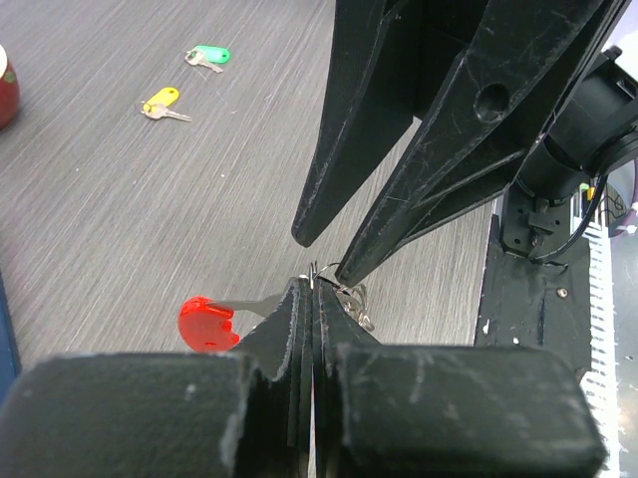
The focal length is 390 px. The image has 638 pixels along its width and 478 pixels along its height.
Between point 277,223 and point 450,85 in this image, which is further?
point 277,223

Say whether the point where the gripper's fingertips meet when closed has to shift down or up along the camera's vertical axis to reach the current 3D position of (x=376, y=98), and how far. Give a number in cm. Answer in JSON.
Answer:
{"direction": "up", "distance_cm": 6.7}

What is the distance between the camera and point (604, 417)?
32.9 cm

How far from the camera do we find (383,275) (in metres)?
0.38

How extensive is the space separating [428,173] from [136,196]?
0.36 meters

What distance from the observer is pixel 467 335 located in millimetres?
357

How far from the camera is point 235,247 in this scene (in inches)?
14.97

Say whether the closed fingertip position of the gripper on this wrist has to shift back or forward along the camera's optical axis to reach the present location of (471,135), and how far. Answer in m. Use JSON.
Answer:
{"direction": "back", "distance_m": 0.040}

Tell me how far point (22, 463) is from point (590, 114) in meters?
0.40

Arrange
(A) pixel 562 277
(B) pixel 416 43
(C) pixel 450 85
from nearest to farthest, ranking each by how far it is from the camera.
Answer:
(C) pixel 450 85 < (B) pixel 416 43 < (A) pixel 562 277

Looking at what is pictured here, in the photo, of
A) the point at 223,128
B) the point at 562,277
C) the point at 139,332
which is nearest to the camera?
the point at 139,332

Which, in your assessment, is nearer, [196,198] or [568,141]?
[568,141]

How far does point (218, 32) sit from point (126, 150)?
0.753ft

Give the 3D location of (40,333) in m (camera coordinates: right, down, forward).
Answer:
(-0.236, 0.078, 0.327)

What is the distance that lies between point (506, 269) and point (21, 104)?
565mm

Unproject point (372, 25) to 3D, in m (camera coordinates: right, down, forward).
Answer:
(0.016, -0.064, 0.116)

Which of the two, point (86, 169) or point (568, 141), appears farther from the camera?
point (86, 169)

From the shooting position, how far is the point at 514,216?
41.4 centimetres

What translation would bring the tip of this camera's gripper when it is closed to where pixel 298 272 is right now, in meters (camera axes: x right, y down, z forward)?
(-0.017, 0.012, 0.224)

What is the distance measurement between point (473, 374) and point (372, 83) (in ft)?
0.36

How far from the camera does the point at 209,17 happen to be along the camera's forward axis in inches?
21.56

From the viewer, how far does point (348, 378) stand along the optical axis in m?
0.03

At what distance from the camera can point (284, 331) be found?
0.09 m

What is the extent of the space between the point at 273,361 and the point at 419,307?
0.31 metres

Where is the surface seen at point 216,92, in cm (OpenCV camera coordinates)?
(-12.6, -18.3, 47.8)

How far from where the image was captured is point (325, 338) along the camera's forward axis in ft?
0.29

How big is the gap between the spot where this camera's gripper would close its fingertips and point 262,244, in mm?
241
